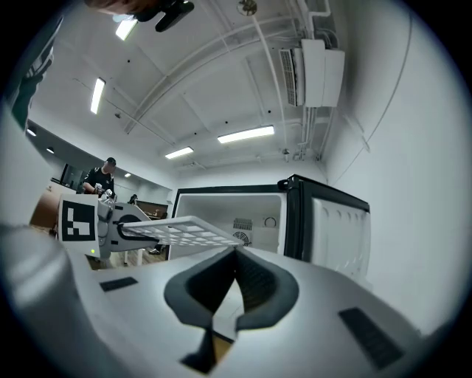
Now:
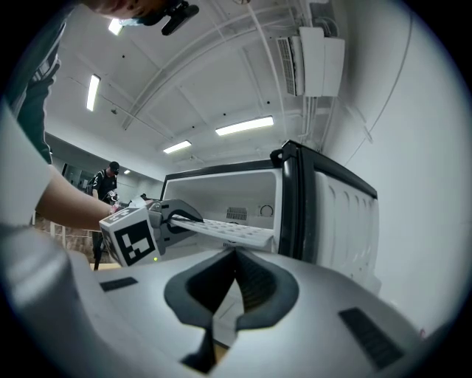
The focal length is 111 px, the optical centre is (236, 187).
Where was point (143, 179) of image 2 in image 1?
[144, 182]
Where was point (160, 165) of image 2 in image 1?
[161, 170]
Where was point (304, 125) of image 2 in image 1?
[303, 134]
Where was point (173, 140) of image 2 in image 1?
[175, 146]
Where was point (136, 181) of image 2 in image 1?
[136, 184]
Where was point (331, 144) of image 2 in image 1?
[330, 152]
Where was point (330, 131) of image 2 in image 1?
[329, 140]
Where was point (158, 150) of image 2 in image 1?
[160, 155]
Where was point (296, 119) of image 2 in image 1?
[296, 127]
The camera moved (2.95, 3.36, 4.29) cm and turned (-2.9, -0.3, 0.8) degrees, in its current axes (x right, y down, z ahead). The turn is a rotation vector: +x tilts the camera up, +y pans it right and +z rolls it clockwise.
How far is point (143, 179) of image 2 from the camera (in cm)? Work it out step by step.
In image 1: (144, 182)
Lens distortion: too large to triangulate
Depth by eye ≈ 439.8 cm
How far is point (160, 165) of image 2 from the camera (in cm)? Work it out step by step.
In image 1: (161, 170)
Lens distortion: too large to triangulate
Depth by eye ≈ 417.7 cm
